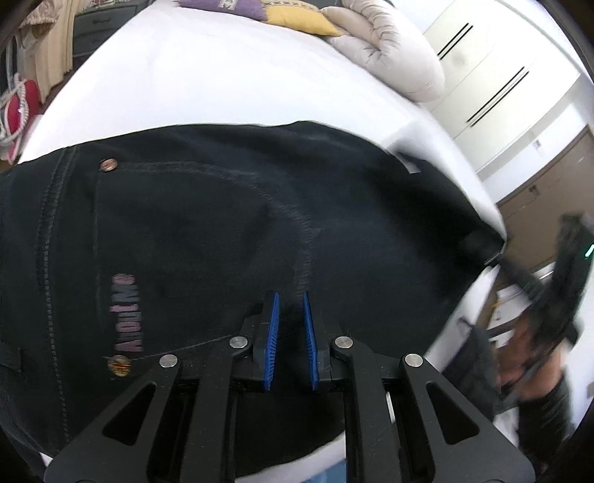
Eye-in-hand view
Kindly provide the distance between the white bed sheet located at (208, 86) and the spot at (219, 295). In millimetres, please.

277

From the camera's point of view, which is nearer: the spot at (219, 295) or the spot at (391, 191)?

spot at (219, 295)

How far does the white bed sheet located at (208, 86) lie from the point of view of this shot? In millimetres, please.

239

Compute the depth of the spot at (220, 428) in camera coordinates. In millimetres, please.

41

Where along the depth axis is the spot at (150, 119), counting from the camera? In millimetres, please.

173

